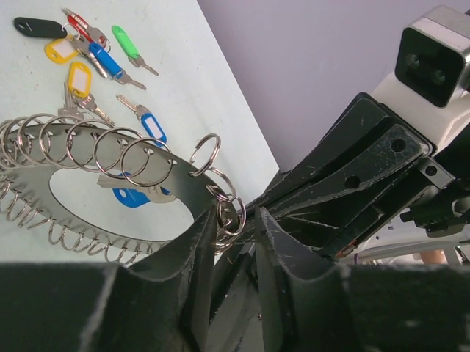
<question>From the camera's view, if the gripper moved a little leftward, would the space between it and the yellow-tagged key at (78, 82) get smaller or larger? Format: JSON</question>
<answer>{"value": "smaller"}</answer>
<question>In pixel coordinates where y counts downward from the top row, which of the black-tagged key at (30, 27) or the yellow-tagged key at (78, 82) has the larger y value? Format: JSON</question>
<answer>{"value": "the yellow-tagged key"}</answer>
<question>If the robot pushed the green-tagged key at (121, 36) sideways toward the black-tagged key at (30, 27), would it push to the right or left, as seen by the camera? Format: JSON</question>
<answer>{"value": "left"}</answer>
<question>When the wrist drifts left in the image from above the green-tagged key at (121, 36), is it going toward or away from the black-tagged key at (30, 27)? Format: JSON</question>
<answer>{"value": "toward"}</answer>
